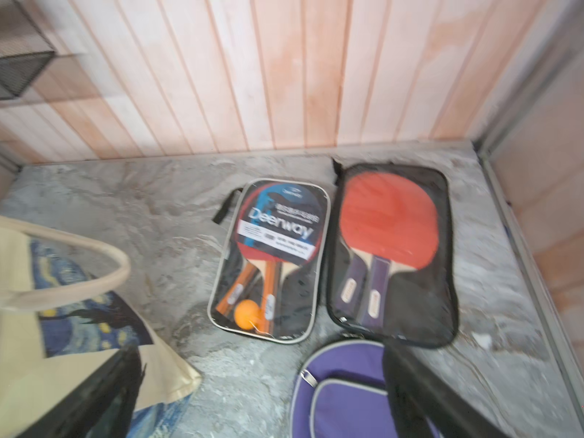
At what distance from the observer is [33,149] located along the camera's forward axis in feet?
1.935

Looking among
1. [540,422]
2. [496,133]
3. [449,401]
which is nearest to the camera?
[449,401]

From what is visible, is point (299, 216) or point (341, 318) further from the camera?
point (299, 216)

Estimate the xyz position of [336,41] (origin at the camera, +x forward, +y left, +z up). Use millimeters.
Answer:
(386, -66, 256)

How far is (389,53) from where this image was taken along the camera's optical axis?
15.71 inches

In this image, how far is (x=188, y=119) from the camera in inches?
20.34

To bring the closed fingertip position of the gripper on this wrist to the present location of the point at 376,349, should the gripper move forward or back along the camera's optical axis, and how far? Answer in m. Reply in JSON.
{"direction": "forward", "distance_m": 0.253}

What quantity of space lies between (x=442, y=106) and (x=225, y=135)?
1.399 ft

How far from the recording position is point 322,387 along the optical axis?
331 mm

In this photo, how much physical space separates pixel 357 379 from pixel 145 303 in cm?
36.2

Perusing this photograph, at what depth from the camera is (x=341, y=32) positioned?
14.82 inches

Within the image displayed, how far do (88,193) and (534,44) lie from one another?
884 millimetres

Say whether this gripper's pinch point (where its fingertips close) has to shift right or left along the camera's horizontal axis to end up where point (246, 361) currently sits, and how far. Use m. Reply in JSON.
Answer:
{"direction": "left", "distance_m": 0.061}

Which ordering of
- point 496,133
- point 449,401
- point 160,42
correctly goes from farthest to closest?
1. point 496,133
2. point 160,42
3. point 449,401

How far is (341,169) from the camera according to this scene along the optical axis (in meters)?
0.504

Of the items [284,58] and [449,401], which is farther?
[284,58]

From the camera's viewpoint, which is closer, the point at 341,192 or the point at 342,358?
the point at 342,358

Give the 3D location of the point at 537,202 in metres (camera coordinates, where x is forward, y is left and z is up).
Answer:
(0.440, -0.389, 0.025)

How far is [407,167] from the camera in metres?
0.467

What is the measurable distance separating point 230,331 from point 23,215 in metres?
0.632

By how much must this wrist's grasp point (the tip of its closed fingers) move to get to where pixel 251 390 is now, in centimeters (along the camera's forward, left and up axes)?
(25.5, 5.0, -17.9)

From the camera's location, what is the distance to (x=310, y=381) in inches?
13.36

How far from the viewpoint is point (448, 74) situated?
1.387ft

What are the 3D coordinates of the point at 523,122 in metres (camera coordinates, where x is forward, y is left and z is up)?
(0.455, -0.383, 0.151)

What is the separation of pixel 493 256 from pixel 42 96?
0.903 m

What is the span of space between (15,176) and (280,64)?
795mm

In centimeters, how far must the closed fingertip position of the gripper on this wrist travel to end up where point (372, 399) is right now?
29.9
